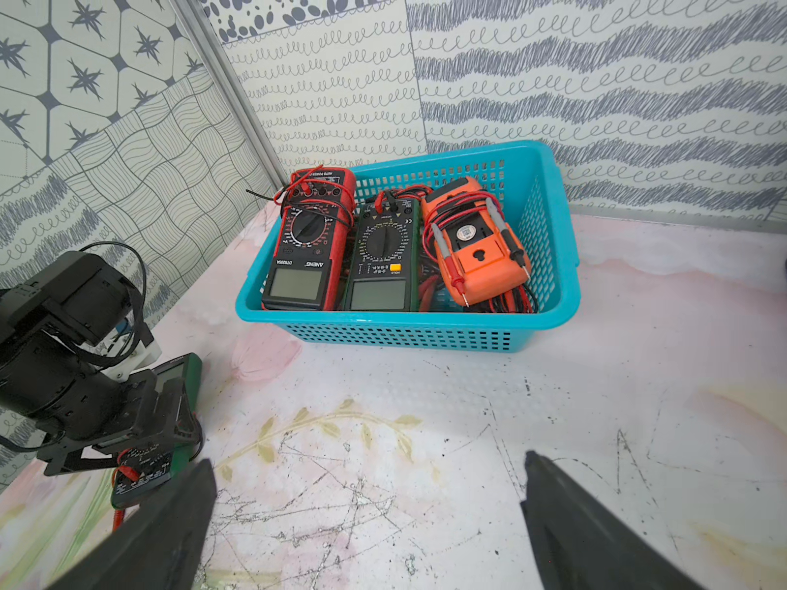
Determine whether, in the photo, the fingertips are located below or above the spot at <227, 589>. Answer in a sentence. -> In the photo, the fingertips are above the spot at <227, 589>.
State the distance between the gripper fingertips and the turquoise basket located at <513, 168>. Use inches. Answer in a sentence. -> The separation between the fingertips and the turquoise basket measures 16.9 inches.
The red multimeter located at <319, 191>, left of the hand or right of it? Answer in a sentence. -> Measured against the claw, the red multimeter located at <319, 191> lies left.
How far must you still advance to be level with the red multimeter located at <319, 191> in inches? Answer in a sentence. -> The approach depth from the fingertips to the red multimeter located at <319, 191> is about 13.8 inches.
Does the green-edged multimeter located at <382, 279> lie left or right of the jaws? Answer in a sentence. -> The side of the gripper that the green-edged multimeter located at <382, 279> is on is the right.
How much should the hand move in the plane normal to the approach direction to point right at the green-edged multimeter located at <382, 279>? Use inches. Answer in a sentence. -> The alignment correction needed for the green-edged multimeter located at <382, 279> in the end effector's frame is 0.8 inches right and 2.8 inches down.
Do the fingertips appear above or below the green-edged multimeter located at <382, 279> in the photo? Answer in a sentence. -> In the photo, the fingertips are below the green-edged multimeter located at <382, 279>.
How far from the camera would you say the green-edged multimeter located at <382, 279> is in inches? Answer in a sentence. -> The range from the camera to the green-edged multimeter located at <382, 279> is 14.9 inches.
